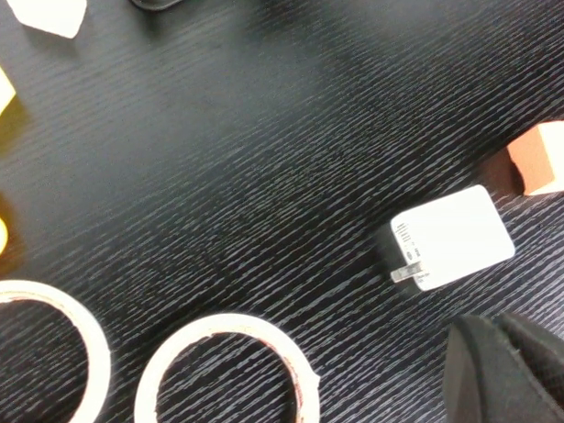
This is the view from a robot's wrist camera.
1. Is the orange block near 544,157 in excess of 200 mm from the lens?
Yes.
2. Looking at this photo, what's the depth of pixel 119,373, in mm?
298
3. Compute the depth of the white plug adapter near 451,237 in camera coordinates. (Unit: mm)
317
